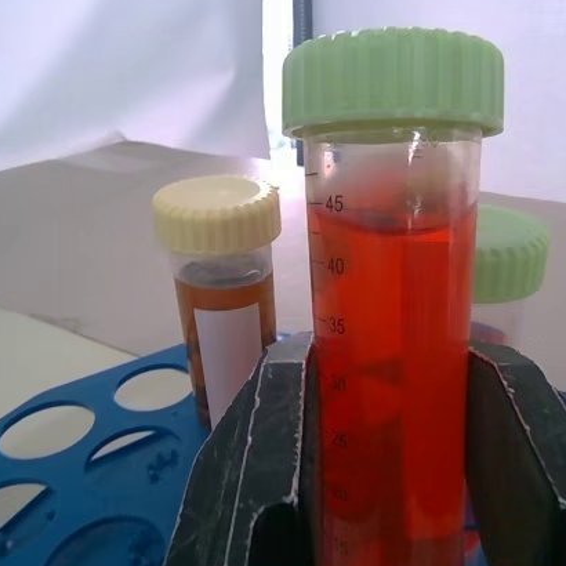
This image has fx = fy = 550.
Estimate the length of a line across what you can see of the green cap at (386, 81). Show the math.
True size ≈ 3.1 cm
Edges: (283, 82), (502, 80)
Size in the image = √((502 − 283)² + (82 − 80)²) = 219 px
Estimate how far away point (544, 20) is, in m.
0.626
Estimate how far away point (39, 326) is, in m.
0.322
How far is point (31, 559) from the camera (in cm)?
12.4
